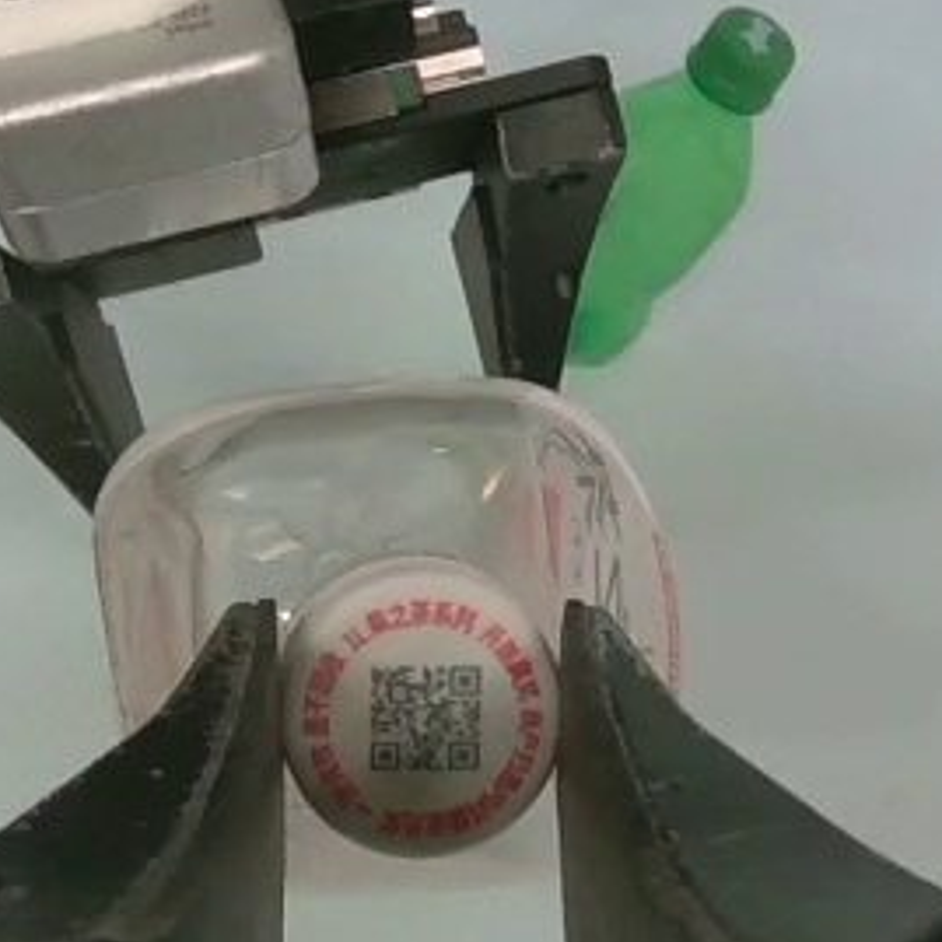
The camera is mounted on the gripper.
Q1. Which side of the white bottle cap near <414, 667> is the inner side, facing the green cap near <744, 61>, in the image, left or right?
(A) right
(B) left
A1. (A)

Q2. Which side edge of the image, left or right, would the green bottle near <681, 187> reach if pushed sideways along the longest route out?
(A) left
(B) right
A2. (A)

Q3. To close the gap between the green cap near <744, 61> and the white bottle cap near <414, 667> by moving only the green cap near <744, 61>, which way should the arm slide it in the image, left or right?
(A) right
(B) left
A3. (B)

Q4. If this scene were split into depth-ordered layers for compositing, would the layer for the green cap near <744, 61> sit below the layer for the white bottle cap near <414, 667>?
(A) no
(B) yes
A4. (B)

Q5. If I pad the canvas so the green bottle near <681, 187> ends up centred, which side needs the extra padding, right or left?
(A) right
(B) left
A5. (A)

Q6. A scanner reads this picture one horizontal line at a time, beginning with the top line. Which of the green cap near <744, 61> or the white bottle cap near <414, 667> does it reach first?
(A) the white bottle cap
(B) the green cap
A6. (B)

